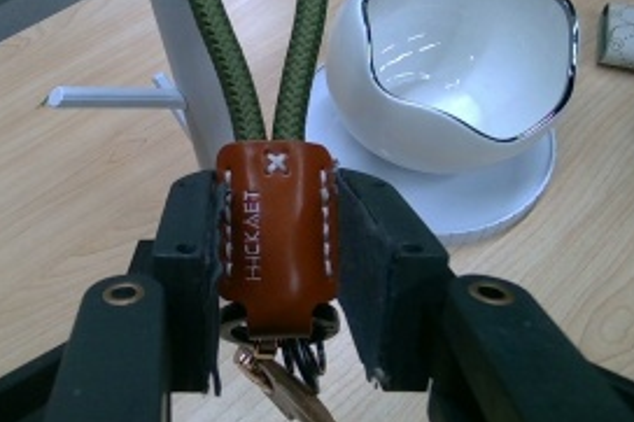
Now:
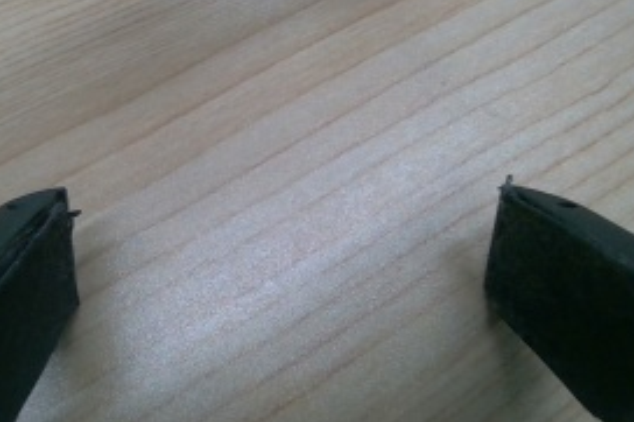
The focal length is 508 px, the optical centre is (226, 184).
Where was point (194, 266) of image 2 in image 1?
out of view
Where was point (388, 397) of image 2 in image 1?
out of view
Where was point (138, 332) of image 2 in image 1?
out of view
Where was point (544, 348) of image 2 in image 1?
on the gripper
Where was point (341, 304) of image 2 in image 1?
out of view
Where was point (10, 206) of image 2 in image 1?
on the gripper
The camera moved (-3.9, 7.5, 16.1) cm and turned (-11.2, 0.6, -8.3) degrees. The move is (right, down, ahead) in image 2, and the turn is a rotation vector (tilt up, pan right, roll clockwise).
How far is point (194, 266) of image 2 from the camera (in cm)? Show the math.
Match in image 1: out of view, so can't triangulate
Estimated depth ≈ 10.2 cm
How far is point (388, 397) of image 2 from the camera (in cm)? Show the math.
Match in image 1: out of view, so can't triangulate
Estimated depth ≈ 9.2 cm
